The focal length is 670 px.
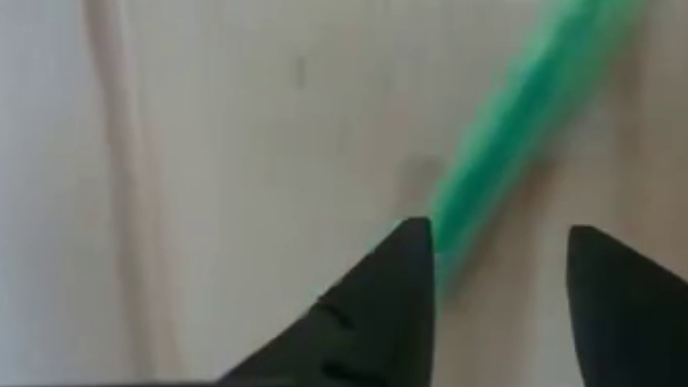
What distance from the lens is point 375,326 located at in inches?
2.82

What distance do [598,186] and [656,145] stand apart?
0.044 ft

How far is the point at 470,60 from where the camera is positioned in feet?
0.404

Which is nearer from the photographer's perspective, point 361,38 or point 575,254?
point 575,254

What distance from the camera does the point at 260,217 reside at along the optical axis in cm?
13.9

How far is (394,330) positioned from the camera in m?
0.071

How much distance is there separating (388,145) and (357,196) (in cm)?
1.2

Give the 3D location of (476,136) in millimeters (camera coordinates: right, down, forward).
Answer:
(26, -11, 126)

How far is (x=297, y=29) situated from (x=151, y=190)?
45 millimetres

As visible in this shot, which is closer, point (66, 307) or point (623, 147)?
point (623, 147)

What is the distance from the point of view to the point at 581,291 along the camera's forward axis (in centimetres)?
9.2

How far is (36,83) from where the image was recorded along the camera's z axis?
0.145 meters

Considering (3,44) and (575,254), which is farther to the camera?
(3,44)

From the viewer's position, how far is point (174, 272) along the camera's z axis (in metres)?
0.146

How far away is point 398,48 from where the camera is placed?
0.126 meters

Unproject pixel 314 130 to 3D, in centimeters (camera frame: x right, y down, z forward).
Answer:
(-0.6, -1.2, 13.3)

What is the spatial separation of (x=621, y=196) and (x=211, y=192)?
8.1 cm
